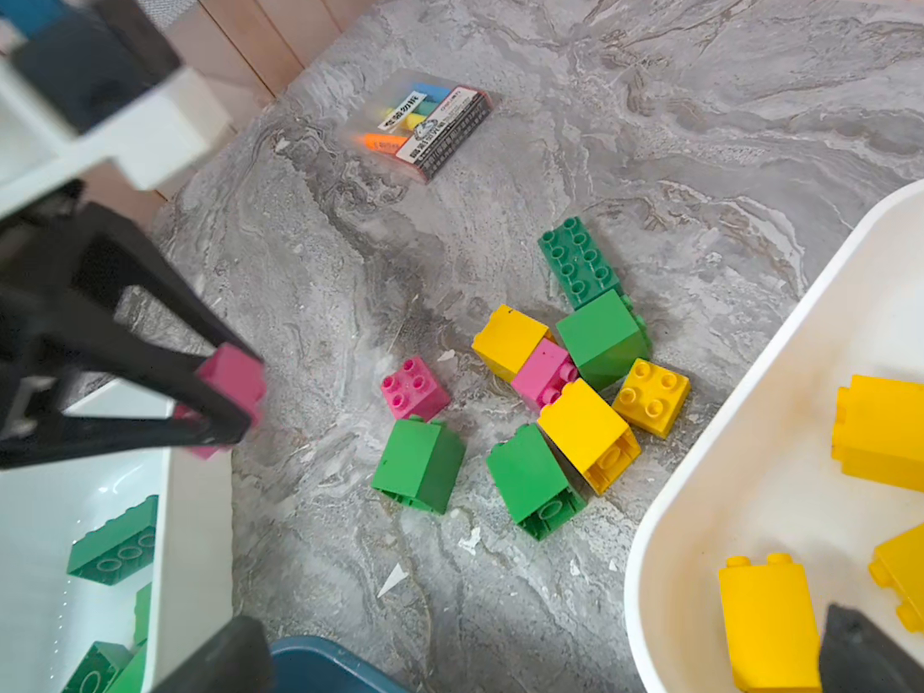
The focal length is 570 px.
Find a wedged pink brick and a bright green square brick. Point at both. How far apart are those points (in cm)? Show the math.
Wedged pink brick: at (546, 376), depth ≈ 30.6 cm
Bright green square brick: at (523, 467), depth ≈ 28.3 cm
Gap in the image plane ≈ 4.2 cm
Depth gap = 30.6 − 28.3 = 2.3 cm
Distance = √(gap in the image plane² + depth gap²) = √(4.2² + 2.3²) = 4.8 cm
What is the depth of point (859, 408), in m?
0.24
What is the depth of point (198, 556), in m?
0.32
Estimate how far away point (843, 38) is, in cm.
39.8
